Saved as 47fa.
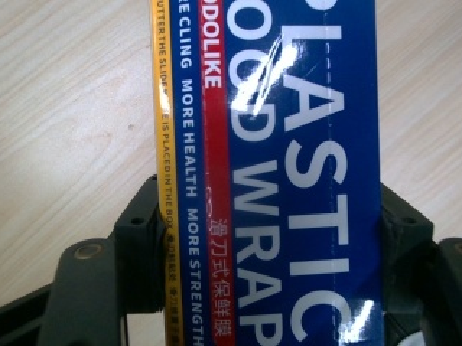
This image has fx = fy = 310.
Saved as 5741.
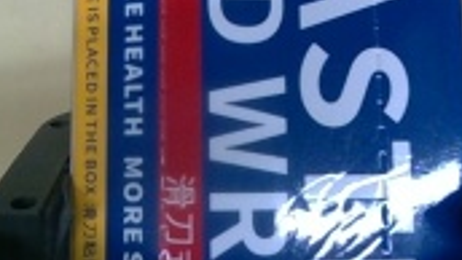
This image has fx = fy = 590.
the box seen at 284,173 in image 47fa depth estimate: 77 millimetres
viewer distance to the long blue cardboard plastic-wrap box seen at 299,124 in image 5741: 80 millimetres
